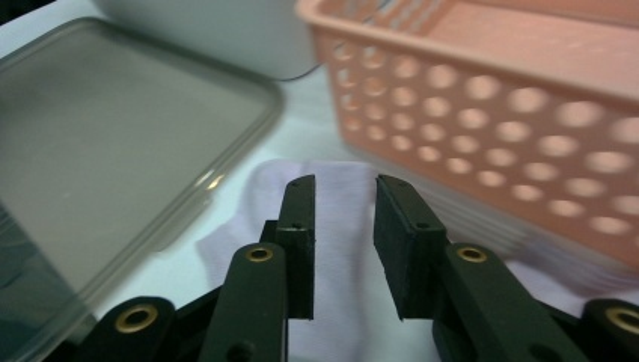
### From where this photo was taken, how far away is the lavender cloth located at <339, 242> in m? Round it. Format: JSON
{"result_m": 0.16}

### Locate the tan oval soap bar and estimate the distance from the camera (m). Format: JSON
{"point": null, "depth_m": null}

### Give the range difference of the spot at pixel <127, 127> relative to the spot at pixel <193, 325>. Use m. Round it. Format: JSON
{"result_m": 0.18}

### Estimate the distance from the camera to the pink basket located at <511, 83>. Use m. Round it. Format: JSON
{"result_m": 0.11}

### Guess how far the spot at pixel <186, 160> is from the lens. Use m. Round it. Format: JSON
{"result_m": 0.21}

